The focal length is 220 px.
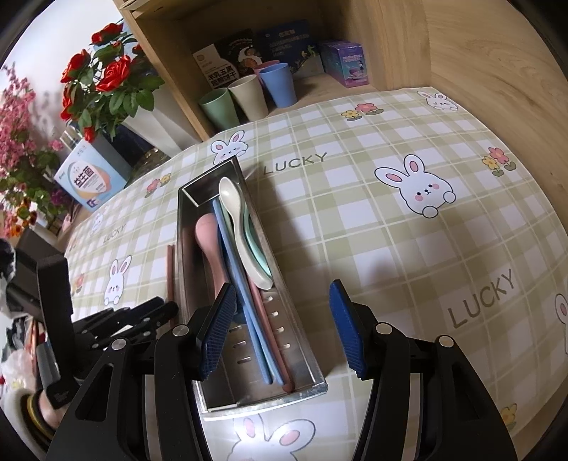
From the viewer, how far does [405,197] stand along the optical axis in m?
0.209

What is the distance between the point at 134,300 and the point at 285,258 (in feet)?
0.766

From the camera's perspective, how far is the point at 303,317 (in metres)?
0.180

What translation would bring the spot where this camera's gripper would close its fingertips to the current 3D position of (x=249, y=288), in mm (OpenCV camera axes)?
(-30, 13, 73)

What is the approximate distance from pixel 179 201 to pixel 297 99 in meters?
0.399

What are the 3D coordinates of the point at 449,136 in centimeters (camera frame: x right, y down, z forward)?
(26.0, -15.2, 23.5)

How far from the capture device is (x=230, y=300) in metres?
0.110

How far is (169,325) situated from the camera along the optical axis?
0.216m

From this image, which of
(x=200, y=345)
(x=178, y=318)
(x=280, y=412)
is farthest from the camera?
(x=178, y=318)

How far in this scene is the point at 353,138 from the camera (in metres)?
0.289

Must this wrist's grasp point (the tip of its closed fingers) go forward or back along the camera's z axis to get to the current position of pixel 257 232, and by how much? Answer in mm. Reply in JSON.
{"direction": "forward", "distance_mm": 64}

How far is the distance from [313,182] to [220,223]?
122 millimetres

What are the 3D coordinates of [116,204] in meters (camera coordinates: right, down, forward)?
(-0.437, -0.082, 0.465)

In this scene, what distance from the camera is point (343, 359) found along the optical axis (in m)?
0.150

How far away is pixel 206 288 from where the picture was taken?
219 mm

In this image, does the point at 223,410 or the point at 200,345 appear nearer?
the point at 200,345

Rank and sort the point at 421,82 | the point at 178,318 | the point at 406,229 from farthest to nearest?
the point at 421,82 > the point at 178,318 > the point at 406,229

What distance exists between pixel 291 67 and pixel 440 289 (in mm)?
684

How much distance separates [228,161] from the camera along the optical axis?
28.1 cm

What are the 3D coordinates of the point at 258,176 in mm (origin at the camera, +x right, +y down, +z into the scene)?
(-31, -85, 306)

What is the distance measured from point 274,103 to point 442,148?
0.403 meters

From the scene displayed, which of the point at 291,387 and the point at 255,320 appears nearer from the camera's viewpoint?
the point at 291,387

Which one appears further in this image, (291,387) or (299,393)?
(291,387)

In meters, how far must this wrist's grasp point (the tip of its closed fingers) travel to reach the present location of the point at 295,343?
0.067

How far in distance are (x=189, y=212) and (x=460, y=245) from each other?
1.058 ft

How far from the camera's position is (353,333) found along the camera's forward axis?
3.10 inches

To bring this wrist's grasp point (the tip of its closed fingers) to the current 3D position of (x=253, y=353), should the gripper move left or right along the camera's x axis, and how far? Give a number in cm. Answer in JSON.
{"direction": "left", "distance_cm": 2.4}
